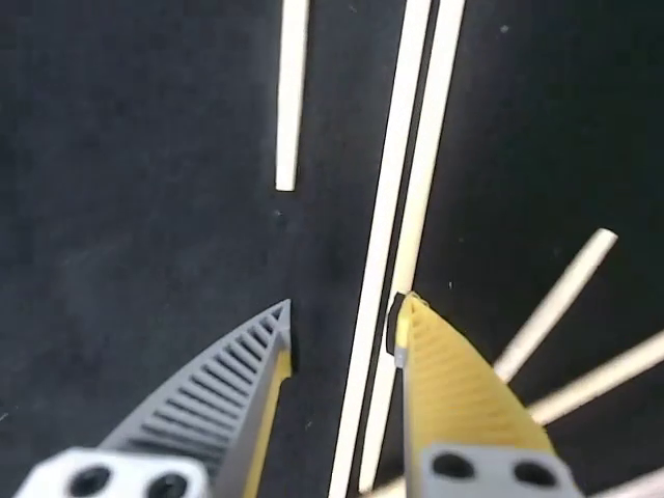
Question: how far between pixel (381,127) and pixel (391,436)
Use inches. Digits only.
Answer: 4.0

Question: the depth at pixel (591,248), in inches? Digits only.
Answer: 5.5

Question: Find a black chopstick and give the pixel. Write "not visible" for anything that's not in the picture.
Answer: not visible

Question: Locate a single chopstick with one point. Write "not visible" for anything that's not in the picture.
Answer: (293,93)

